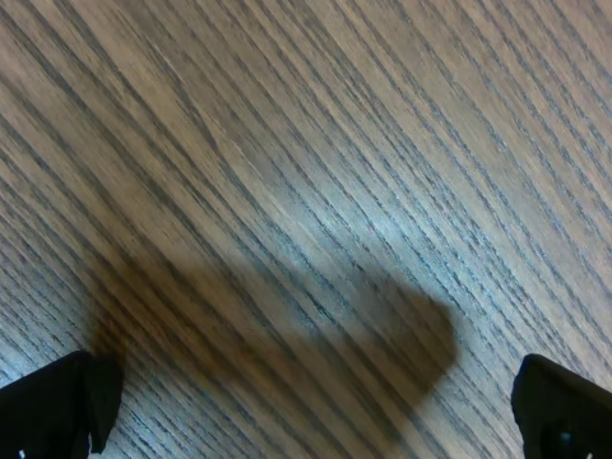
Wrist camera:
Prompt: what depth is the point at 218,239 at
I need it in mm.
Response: Depth: 98 mm.

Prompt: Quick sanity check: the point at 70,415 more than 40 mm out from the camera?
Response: Yep.

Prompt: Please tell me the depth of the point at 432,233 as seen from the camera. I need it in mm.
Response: Depth: 109 mm.

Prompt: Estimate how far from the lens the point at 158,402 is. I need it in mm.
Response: Its depth is about 98 mm.

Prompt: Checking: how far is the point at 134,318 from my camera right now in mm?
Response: Around 96 mm.

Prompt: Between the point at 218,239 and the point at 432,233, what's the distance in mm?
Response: About 55 mm apart.

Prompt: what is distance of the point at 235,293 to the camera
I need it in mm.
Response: Close to 100 mm.

